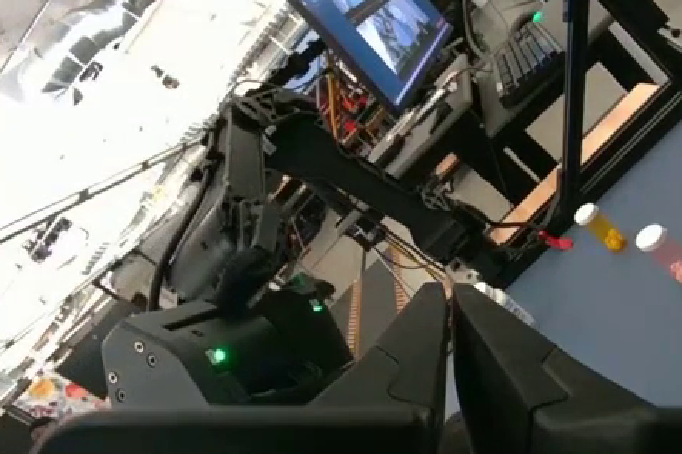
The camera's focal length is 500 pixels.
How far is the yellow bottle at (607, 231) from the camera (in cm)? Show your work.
Physical size: about 6.6 cm
Opposite edges: (579, 208), (624, 246)
Apparent size = sqrt((624 - 579)^2 + (246 - 208)^2) = 59 px
Distance = focal length * physical size / apparent size = 500 * 6.6 / 59 = 55.9 cm
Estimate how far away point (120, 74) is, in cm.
403.3
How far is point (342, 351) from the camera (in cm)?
29.7
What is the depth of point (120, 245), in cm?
442.7
